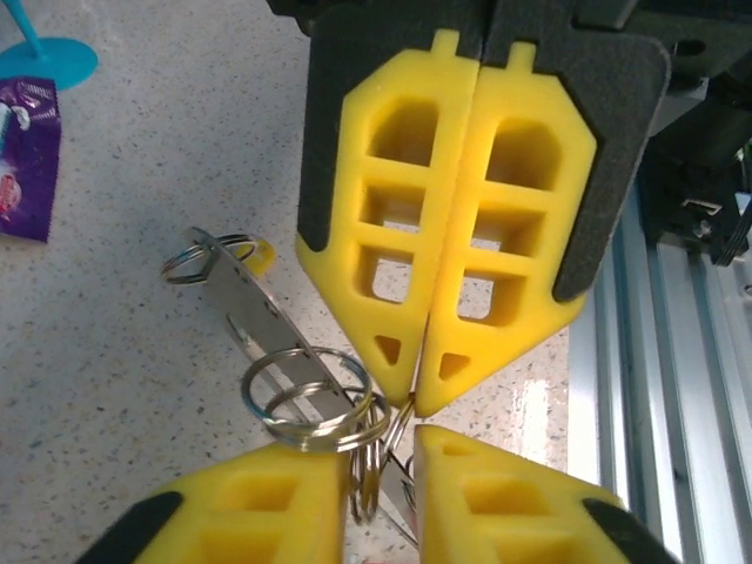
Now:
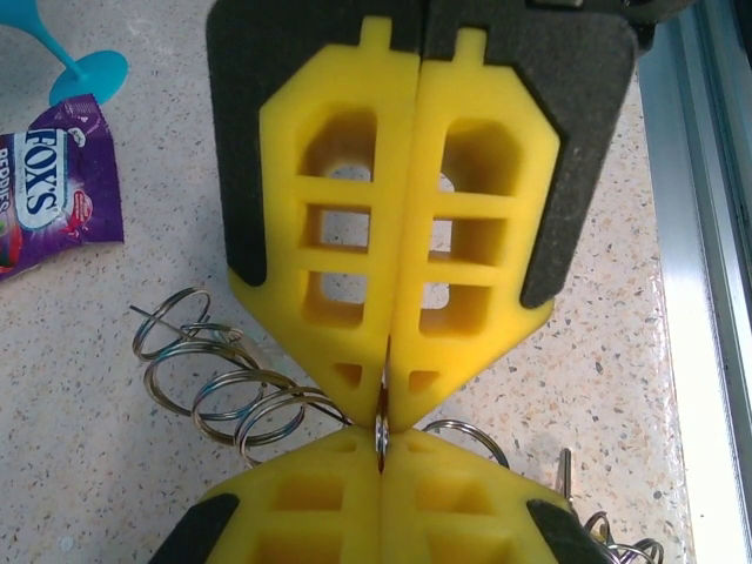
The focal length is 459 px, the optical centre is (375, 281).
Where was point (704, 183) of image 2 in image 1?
[607, 327]
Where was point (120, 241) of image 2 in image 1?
[42, 241]
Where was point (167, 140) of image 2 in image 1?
[125, 151]
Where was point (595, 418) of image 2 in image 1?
hidden
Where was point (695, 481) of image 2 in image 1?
out of view
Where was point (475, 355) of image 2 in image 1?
moved
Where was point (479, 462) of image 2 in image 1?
on the gripper
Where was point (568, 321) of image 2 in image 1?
[488, 425]
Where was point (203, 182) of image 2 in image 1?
[156, 205]
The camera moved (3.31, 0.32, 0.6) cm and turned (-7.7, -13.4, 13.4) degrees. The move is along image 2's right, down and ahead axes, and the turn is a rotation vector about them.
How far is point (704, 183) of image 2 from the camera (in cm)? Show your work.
Match in image 1: (607, 327)
Lens distortion: small
With the camera's turn undone = (607, 327) rotated by (7.7, 13.4, -13.4) degrees = (761, 189)
Shift in x = 761 - 704 = 57 px
Pixels from centre = 761 - 375 = 386 px
Depth = (focal length · move right - pixels from centre · move ahead) / shift = (459 · 3.31 - 386 · 0.6) / 57 = (1519.29 - 231.6) / 57 = 1287.69 / 57 = 22.6 cm
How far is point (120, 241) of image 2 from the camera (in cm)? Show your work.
Match in image 1: (42, 241)
Lens distortion: small
With the camera's turn undone = (42, 241) rotated by (7.7, 13.4, -13.4) degrees = (175, 245)
Shift in x = 175 - 120 = 55 px
Pixels from centre = 175 - 375 = -200 px
Depth = (focal length · move right - pixels from centre · move ahead) / shift = (459 · 3.31 - (-200) · 0.6) / 55 = (1519.29 - (-120)) / 55 = 1639.29 / 55 = 29.8 cm
